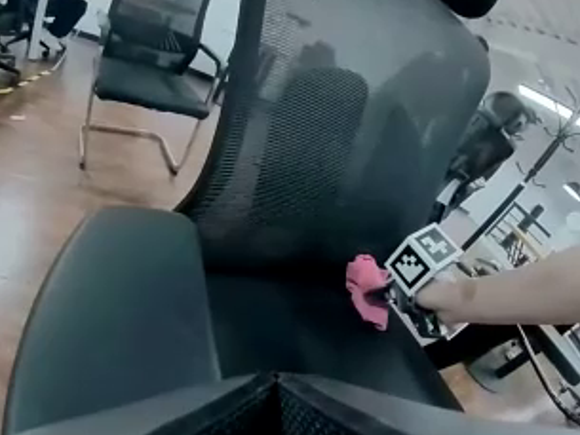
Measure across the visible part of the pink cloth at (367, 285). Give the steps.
Actual size ≈ 11.8 cm
Endpoints: (367, 255), (367, 320)
Apparent size = 320 - 255 = 65 px
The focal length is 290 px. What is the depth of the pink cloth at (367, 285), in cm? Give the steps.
Depth = focal length · actual size / apparent size = 290 · 11.8 / 65 = 52.6 cm
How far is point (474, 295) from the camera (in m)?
0.341
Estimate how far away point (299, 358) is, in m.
0.387
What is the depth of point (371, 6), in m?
0.310
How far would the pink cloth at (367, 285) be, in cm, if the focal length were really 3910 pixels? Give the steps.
Depth = focal length · actual size / apparent size = 3910 · 11.8 / 65 = 709.8 cm
